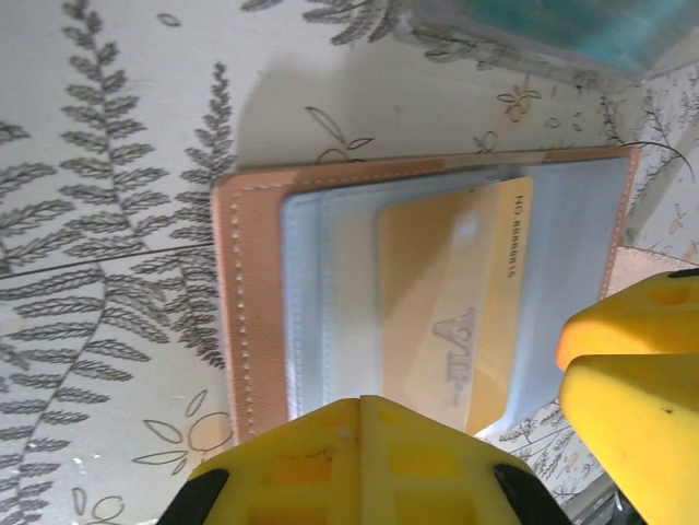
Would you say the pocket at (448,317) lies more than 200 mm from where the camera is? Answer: No.
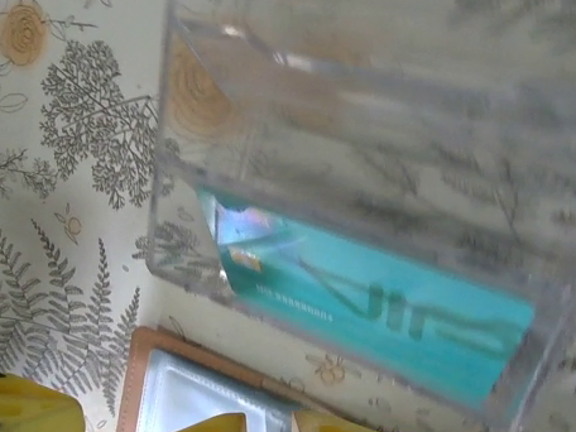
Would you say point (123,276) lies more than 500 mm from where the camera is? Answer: No.
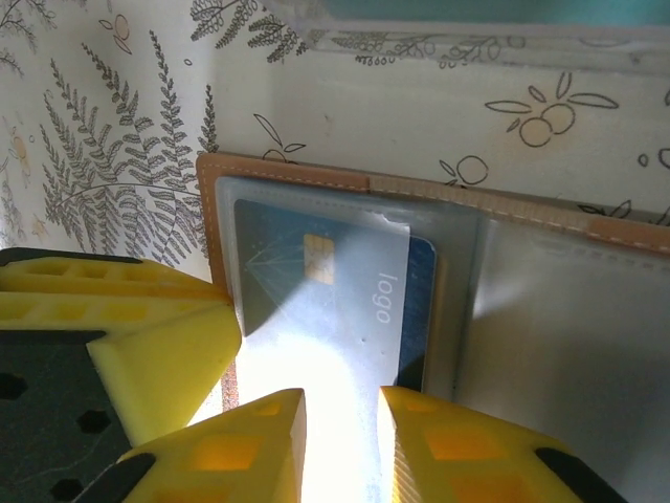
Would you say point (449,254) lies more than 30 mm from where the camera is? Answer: Yes.
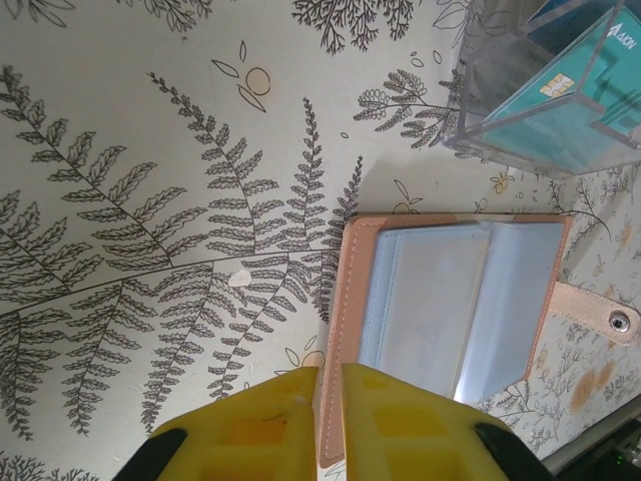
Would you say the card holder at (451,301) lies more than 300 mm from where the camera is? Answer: No.
